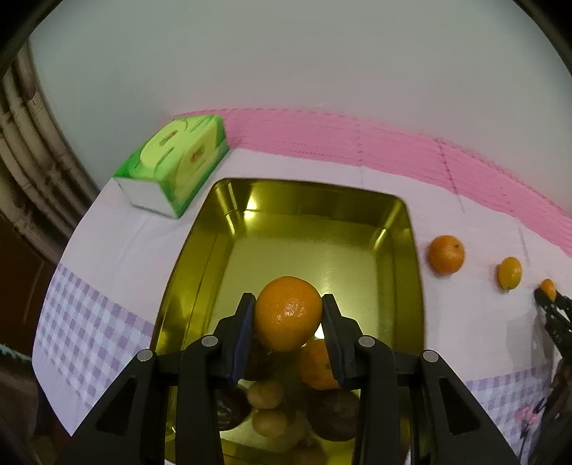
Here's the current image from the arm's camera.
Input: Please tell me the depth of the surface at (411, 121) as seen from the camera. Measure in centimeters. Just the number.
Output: 30.2
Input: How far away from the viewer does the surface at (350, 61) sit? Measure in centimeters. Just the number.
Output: 24.9
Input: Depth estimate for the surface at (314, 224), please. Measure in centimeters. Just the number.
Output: 21.4
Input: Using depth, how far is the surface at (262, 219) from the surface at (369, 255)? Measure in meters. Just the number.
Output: 0.110
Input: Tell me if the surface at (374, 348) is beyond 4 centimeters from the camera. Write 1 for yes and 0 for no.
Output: 1
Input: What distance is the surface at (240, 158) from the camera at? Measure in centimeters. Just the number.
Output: 27.7
